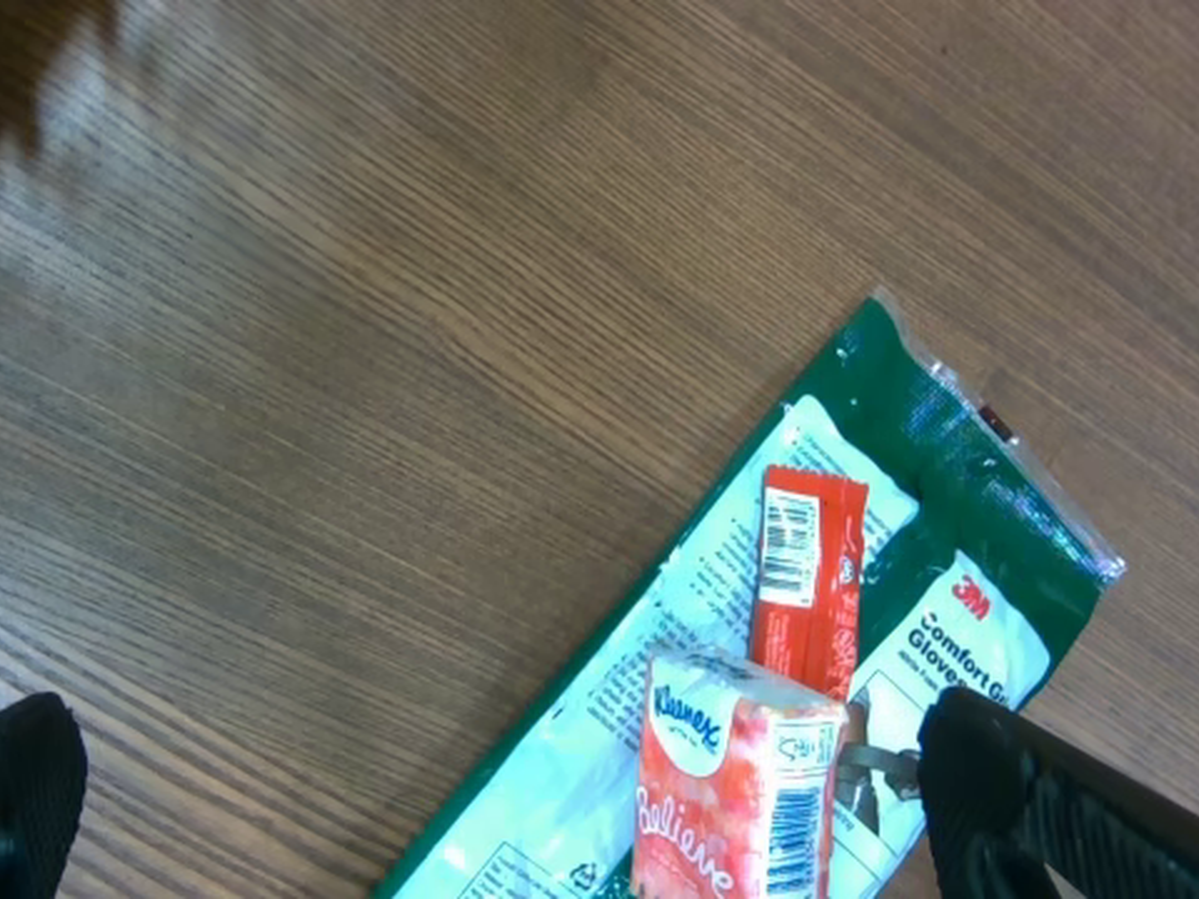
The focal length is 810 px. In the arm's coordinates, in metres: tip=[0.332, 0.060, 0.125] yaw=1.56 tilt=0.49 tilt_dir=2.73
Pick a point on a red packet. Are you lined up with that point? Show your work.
Red packet: pixel (813, 538)
Where the gripper would land: (405, 563)
Offset right in the picture ≈ 0.116 m
Offset up in the picture ≈ 0.007 m
Picture right, in the arm's axes = (cos(yaw), sin(yaw)) = (cos(1.56), sin(1.56)) = (0.011, 1.000)
Picture up, in the arm's axes = (-sin(yaw), cos(yaw)) = (-1.000, 0.011)
Move = offset right × picture right + offset up × picture up = 0.116 × (0.011, 1.000) + 0.007 × (-1.000, 0.011) = (-0.006, 0.116) m
Target = tip + move = (0.332, 0.060) + (-0.006, 0.116) = (0.326, 0.176) m
Length of the move = √((-0.006)² + 0.116²) = 0.116 m
Lined up (within 0.02 m)? 0.116 ≥ 0.02, so no
